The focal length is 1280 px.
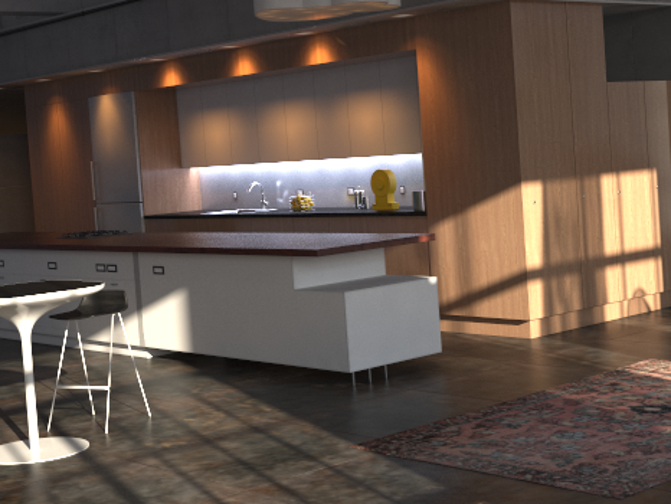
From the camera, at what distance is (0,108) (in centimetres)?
1731

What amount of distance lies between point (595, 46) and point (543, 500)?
5892 millimetres

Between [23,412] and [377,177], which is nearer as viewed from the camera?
[23,412]

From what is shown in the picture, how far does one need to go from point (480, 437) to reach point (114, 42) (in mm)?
7930

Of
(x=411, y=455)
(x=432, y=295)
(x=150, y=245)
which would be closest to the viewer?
(x=411, y=455)

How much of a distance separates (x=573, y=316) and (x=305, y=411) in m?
3.42

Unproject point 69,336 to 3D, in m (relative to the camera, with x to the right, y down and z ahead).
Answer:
(-2.40, 0.76, 11.56)

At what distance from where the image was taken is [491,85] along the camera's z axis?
10.2 metres

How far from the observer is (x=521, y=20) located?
10.1 m

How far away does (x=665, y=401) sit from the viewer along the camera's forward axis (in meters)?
7.52

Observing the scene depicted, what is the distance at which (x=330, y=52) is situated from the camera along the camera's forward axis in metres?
11.7

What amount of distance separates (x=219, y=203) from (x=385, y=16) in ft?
14.7

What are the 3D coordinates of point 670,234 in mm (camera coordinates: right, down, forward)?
(3016, -164, 11461)

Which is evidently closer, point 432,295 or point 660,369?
point 660,369

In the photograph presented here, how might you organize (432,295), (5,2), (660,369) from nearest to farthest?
1. (660,369)
2. (432,295)
3. (5,2)

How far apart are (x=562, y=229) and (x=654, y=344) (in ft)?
4.43

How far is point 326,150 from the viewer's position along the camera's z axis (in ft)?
41.6

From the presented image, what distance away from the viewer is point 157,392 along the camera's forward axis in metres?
9.08

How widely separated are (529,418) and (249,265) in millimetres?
2846

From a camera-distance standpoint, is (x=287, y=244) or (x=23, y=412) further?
(x=287, y=244)

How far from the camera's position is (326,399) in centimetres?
838

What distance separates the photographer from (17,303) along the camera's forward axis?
6.97 meters

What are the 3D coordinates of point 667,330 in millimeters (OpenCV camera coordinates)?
(2658, 626, 10211)
